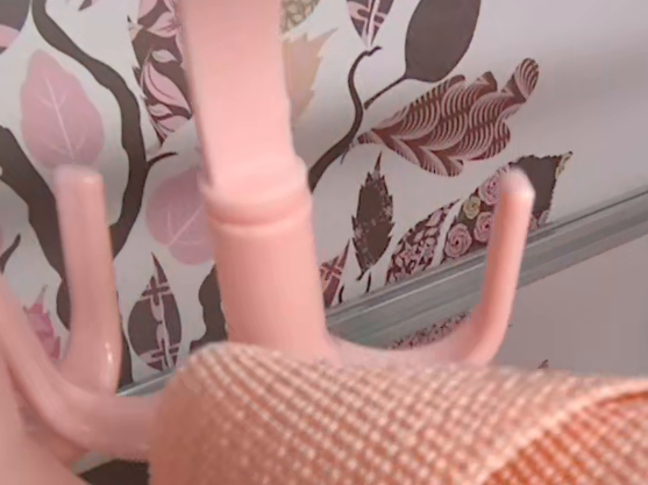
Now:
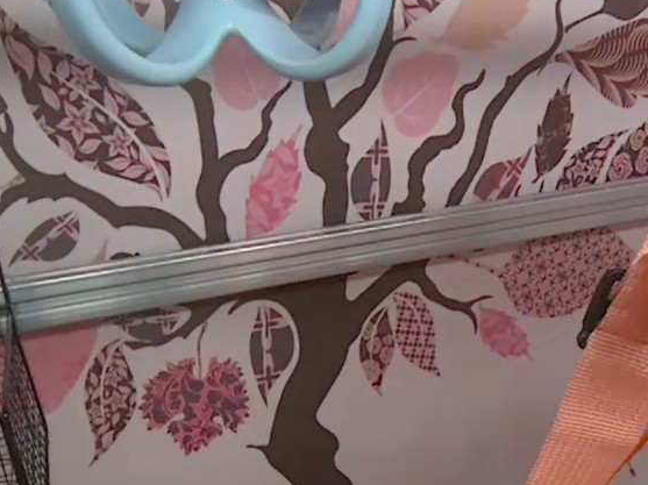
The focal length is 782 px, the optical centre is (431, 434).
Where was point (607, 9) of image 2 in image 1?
[411, 74]
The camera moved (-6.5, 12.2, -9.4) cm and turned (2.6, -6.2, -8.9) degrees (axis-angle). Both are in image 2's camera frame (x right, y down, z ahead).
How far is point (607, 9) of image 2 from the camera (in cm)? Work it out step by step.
In image 1: (411, 74)
Lens distortion: small, but non-square pixels can throw off triangulation
Depth ≈ 64.2 cm
